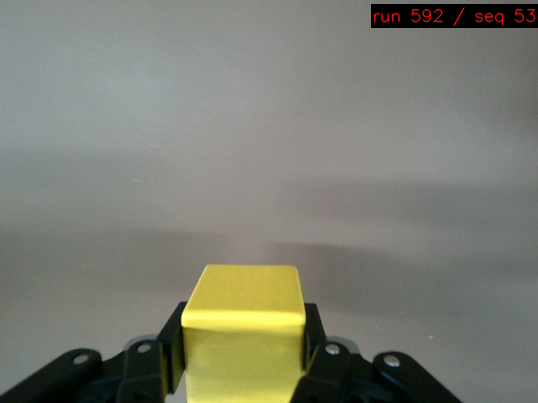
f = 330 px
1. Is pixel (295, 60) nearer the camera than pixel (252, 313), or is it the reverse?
pixel (252, 313)
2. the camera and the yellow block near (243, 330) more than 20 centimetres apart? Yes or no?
no
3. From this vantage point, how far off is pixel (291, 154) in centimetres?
26.8 centimetres
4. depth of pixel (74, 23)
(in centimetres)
25.6 centimetres
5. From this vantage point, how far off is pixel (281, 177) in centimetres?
27.2 centimetres
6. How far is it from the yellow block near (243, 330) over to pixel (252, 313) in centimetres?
0.8 centimetres
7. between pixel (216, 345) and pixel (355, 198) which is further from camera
pixel (355, 198)
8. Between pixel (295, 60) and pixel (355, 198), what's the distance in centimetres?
12.0 centimetres
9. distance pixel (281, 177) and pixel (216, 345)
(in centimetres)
16.6 centimetres
